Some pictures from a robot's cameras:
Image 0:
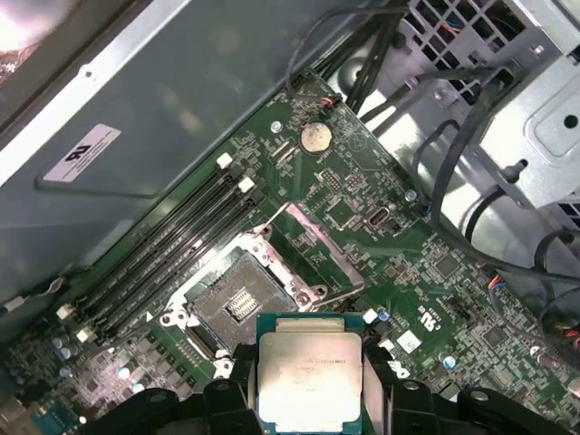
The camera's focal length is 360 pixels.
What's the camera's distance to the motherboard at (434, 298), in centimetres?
24.5
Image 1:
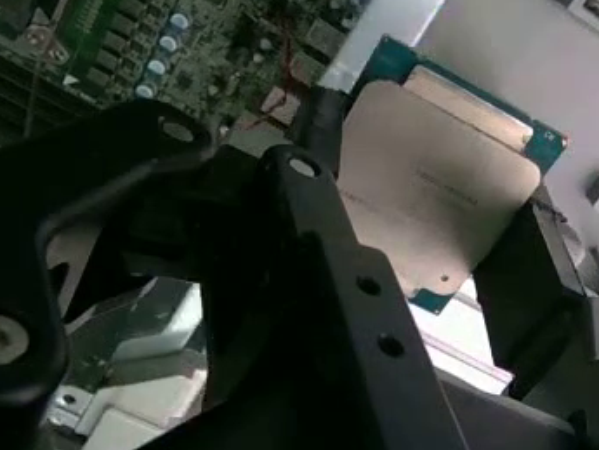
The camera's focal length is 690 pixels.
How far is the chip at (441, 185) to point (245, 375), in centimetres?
6.5
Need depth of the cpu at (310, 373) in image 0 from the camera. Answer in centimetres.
14.3
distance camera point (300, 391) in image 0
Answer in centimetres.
14.3
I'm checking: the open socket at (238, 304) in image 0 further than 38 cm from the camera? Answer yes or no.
no
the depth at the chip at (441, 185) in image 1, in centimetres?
14.0
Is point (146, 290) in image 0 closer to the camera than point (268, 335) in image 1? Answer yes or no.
no
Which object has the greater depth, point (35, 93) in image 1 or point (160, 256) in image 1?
point (35, 93) in image 1
